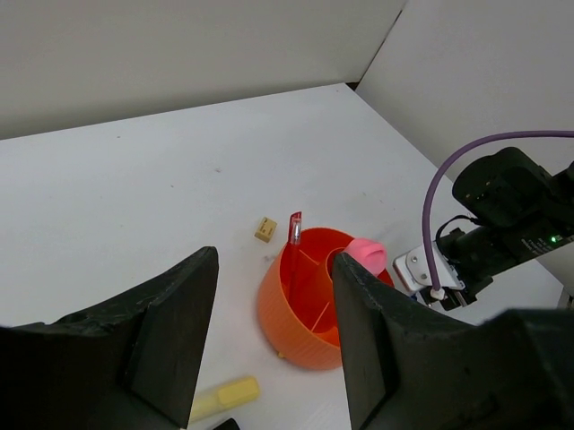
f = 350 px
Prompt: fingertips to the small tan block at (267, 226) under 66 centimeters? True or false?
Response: true

